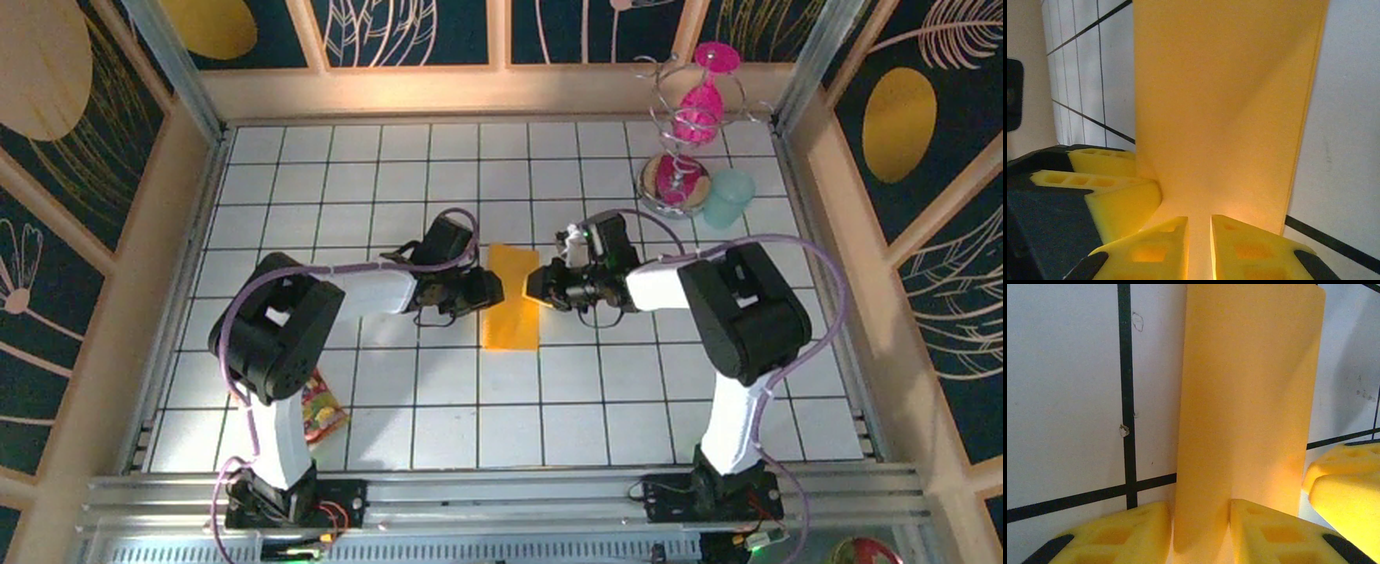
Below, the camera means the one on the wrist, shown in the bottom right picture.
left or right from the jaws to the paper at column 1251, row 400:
right
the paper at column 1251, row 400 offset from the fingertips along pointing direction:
3 cm
